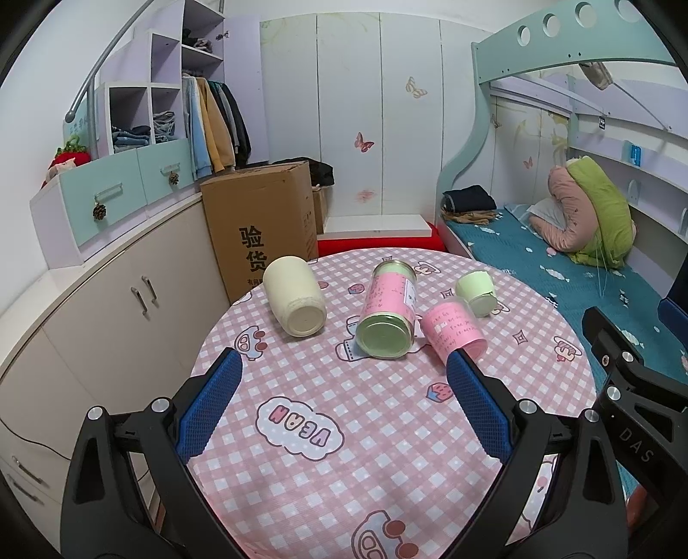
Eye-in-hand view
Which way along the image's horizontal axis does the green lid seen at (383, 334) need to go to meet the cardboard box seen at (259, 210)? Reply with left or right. left
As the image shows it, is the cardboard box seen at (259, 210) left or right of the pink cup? left
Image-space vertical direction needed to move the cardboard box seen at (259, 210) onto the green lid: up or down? down
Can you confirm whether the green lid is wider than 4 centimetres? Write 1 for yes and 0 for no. 1
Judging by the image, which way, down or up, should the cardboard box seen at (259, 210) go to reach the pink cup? down
